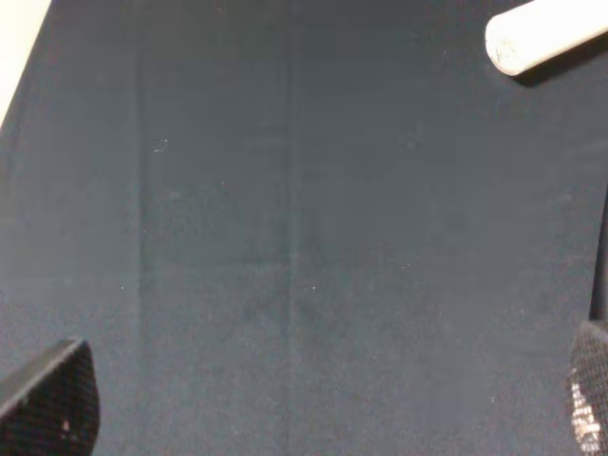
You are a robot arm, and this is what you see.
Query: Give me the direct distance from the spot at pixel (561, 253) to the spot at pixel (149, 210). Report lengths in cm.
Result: 29.4 cm
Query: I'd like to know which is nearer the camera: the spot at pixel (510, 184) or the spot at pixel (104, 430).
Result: The spot at pixel (104, 430)
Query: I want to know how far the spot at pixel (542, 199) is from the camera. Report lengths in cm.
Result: 42.7 cm
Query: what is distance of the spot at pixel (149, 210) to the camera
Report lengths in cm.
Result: 42.6 cm
